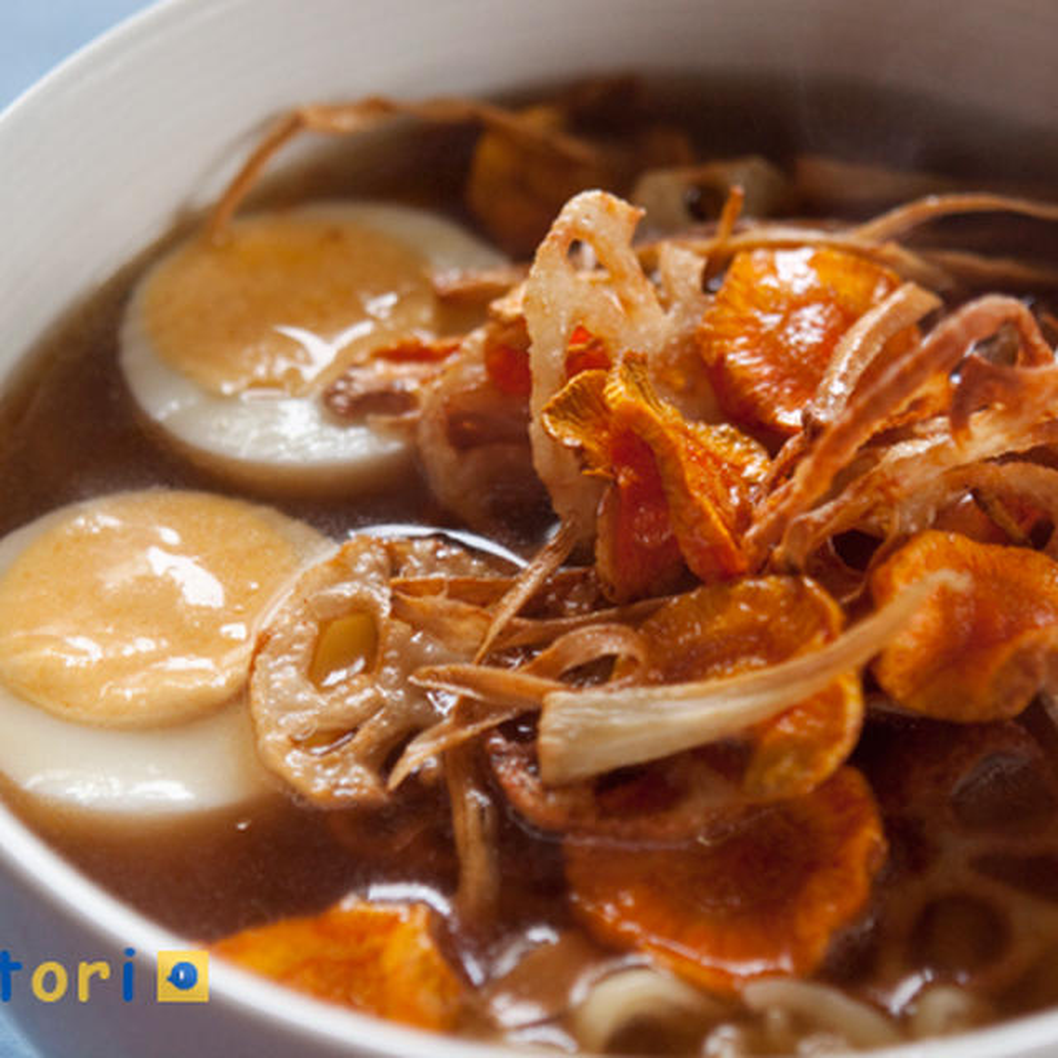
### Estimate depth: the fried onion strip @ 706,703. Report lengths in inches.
8.8 in.

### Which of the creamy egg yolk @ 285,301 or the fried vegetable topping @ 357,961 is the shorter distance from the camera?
The fried vegetable topping.

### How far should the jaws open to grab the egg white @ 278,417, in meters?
0.044 m.

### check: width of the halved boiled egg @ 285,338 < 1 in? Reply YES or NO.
NO.

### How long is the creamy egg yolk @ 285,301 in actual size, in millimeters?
37 mm.

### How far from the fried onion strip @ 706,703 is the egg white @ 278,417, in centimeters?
8.4 cm.

